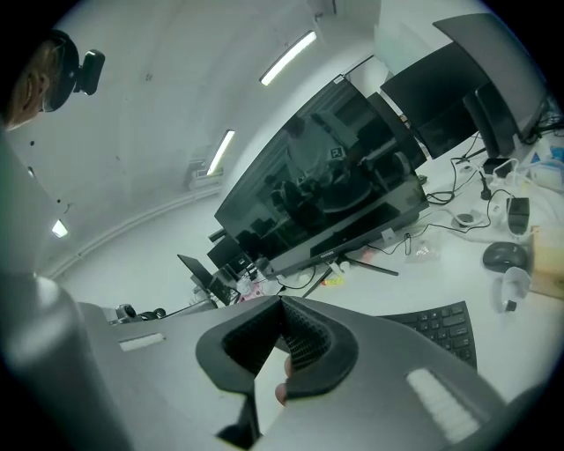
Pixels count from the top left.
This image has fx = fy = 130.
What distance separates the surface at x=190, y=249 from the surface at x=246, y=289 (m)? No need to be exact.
2.96 m

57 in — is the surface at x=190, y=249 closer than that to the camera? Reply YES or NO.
NO

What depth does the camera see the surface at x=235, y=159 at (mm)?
3151 mm

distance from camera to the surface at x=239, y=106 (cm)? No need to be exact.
236 cm

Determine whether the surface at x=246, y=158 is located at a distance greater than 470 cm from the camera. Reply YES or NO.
NO

